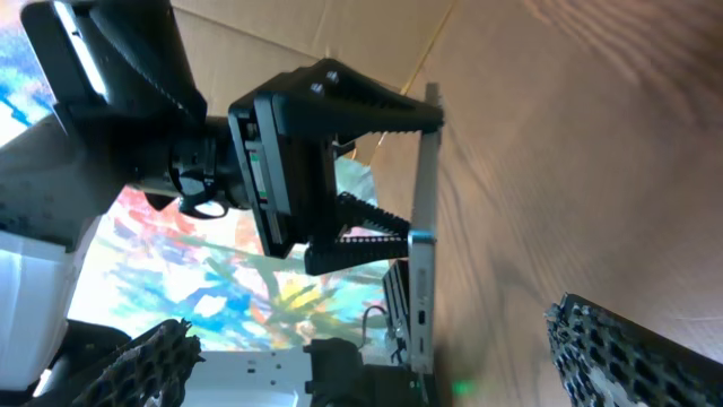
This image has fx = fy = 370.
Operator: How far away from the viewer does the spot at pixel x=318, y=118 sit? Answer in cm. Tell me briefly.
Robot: Close to 17 cm.
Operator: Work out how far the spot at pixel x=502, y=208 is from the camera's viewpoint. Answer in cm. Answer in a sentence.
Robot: It's 43 cm away.
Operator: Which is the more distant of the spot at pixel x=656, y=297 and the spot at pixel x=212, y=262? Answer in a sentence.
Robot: The spot at pixel x=212, y=262 sits farther back.
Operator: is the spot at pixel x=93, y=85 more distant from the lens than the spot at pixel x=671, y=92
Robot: no
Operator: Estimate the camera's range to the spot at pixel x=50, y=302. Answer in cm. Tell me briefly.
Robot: Maybe 26 cm.
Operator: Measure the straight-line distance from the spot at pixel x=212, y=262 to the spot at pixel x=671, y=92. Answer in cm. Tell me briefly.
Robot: Close to 116 cm.
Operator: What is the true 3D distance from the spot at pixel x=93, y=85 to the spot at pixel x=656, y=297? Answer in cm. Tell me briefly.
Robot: Around 39 cm, point to point.
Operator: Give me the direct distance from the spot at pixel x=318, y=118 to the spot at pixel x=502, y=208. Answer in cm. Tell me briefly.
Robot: 33 cm
